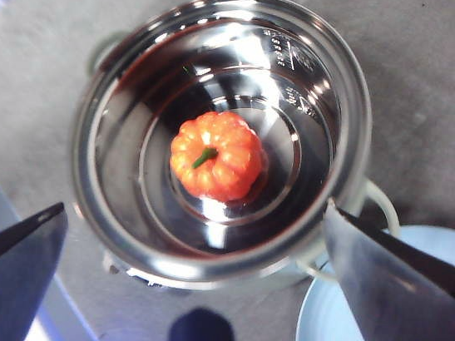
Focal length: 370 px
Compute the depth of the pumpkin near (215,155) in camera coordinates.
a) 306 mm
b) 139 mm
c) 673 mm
a
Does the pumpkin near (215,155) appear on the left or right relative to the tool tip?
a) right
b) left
a
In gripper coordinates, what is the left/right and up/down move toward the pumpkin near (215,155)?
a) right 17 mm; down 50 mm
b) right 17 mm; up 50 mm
a
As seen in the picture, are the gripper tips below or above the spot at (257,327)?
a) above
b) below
a
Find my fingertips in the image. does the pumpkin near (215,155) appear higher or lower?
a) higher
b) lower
a
